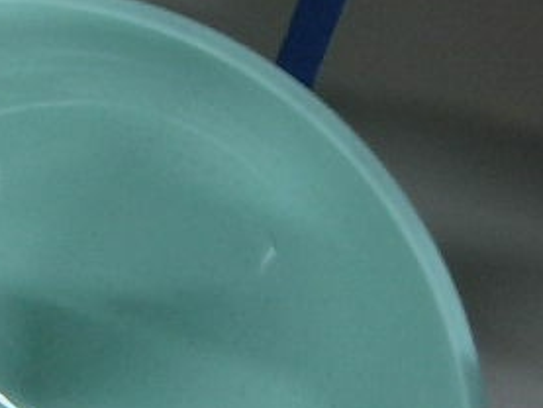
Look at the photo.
In camera coordinates, the spot at (65,199) has a depth of 19.2 centimeters.
Relative to the camera, the spot at (436,275) sits at a depth of 15.5 centimeters.
The depth of the spot at (124,322) is 19.8 centimeters.
The real-world distance between the spot at (177,222) and the spot at (65,199) is approximately 2.4 centimeters.
Measured in 3D, the distance from the spot at (436,275) to the spot at (124,322) is 7.4 centimeters.
The camera's distance to the spot at (214,226) comes out to 19.2 centimeters.
A string stretched from the spot at (214,226) to the spot at (4,234) would measure 4.5 centimeters.
